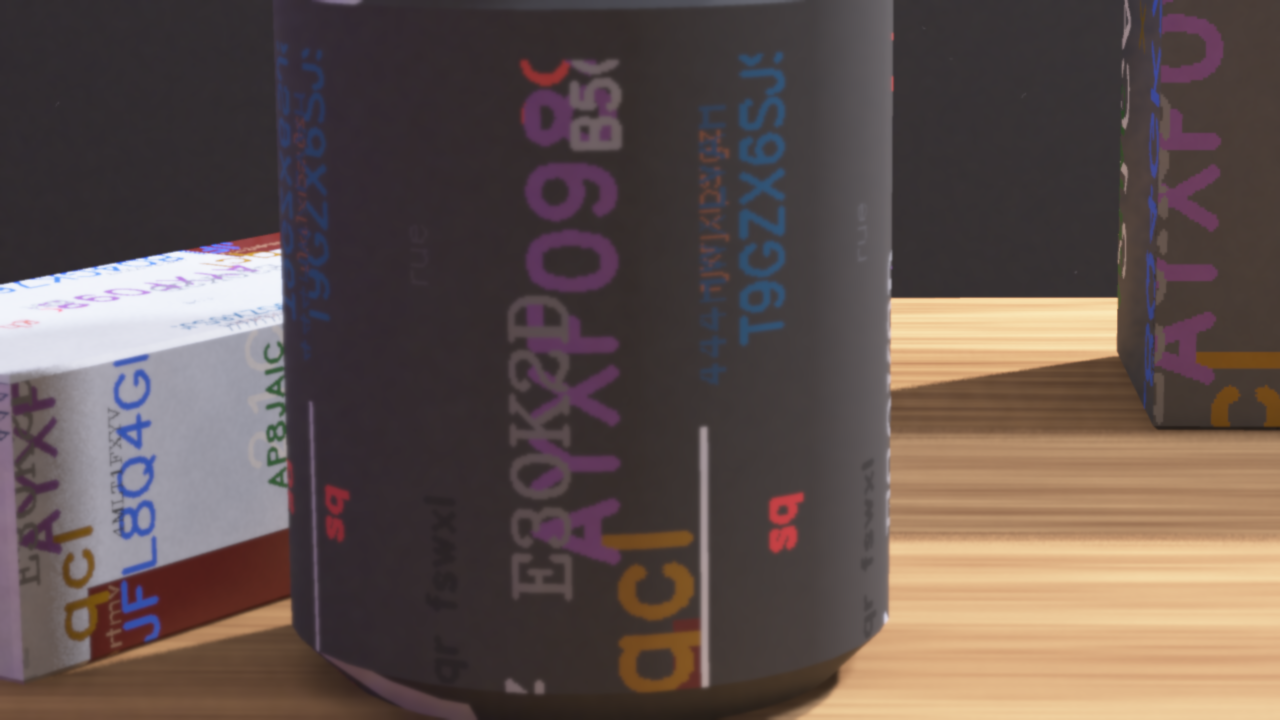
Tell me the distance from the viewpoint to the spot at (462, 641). The z-distance from the camera to the spot at (462, 641) is 349 millimetres.
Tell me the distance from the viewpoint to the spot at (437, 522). The z-distance from the camera to the spot at (437, 522) is 348 millimetres.
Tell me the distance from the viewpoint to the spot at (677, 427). The z-distance from the camera to the spot at (677, 427) is 344 millimetres.
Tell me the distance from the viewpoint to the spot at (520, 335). The z-distance from the camera to the spot at (520, 335) is 341 millimetres.
